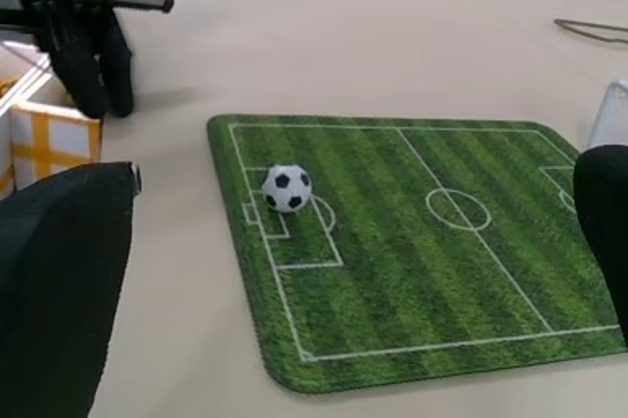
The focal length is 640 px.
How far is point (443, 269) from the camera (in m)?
0.28
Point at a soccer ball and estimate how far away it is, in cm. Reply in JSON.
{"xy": [287, 186], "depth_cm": 29.6}
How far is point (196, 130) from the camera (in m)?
0.36
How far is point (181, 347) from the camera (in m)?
0.22
